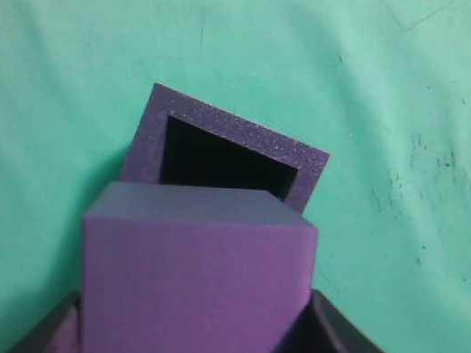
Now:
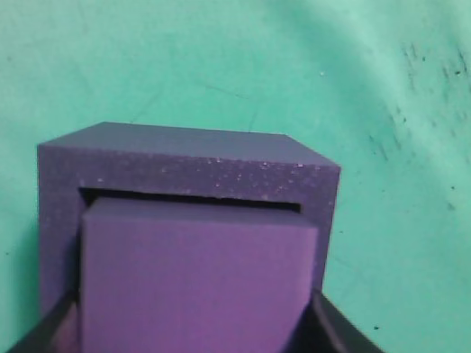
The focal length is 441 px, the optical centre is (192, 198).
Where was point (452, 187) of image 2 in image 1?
[423, 247]
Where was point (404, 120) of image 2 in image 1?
[400, 186]
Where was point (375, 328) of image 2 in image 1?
hidden
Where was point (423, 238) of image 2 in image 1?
[392, 279]
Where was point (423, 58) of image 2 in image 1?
[425, 147]
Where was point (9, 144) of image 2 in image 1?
[120, 116]
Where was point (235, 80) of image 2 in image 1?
[288, 121]
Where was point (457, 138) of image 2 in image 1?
[435, 211]
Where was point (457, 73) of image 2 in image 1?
[447, 165]
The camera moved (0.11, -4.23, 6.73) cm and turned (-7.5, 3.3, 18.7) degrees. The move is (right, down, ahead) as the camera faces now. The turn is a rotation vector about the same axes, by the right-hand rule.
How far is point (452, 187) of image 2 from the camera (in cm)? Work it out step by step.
Same point in image 1: (423, 247)
Lens distortion: small
With the camera's turn undone = (423, 247) rotated by (7.5, -3.3, -18.7) degrees = (387, 119)
Shift in y = 119 - 187 = -68 px
Pixels from centre = 119 - 198 = -79 px
Depth = (focal length * move down - pixels from centre * move ahead) / shift = (441 * (-4.23) - (-79) * 6.73) / (-68) = (-1865.43 - (-531.67)) / (-68) = -1333.76 / (-68) = 19.6 cm
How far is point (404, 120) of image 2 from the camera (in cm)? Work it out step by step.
Same point in image 1: (400, 186)
Lens distortion: small
With the camera's turn undone = (400, 186) rotated by (7.5, -3.3, -18.7) degrees = (350, 67)
Shift in x = 350 - 404 = -54 px
Pixels from centre = 350 - 192 = 158 px
Depth = (focal length * move right - pixels from centre * move ahead) / shift = (441 * 0.11 - 158 * 6.73) / (-54) = (48.51 - 1063.34) / (-54) = -1014.83 / (-54) = 18.8 cm
